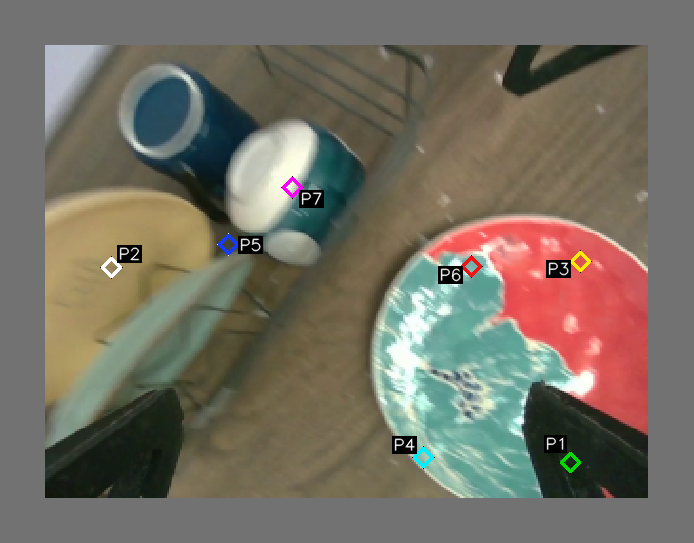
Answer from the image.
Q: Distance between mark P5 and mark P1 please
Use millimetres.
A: Around 350 millimeters
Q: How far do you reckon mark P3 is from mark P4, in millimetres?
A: Around 187 millimeters
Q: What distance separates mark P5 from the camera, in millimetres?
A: Around 375 millimeters
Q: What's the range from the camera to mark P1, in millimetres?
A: Around 76 millimeters
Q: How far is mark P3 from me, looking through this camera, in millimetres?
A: Around 268 millimeters
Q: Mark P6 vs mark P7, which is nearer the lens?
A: Mark P7
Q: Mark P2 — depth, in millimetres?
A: Around 273 millimeters
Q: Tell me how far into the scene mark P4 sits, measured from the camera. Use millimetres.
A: Around 277 millimeters
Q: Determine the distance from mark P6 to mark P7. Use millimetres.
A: Around 151 millimeters
